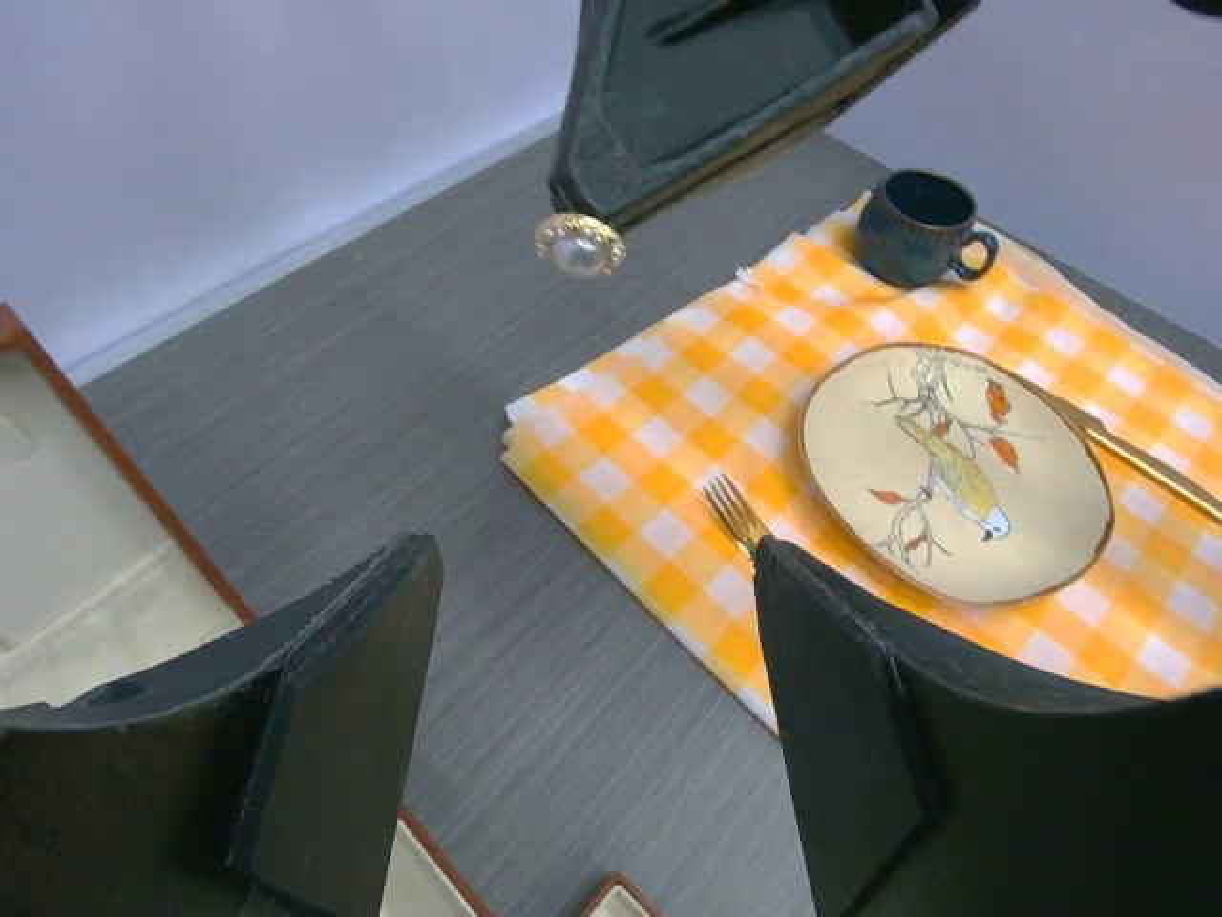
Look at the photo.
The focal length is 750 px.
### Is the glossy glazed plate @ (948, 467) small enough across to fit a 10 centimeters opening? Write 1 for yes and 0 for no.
0

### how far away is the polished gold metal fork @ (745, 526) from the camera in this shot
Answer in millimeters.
460

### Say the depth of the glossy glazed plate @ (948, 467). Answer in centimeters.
49.1

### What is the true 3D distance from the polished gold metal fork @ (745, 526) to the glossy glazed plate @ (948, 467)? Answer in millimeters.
147

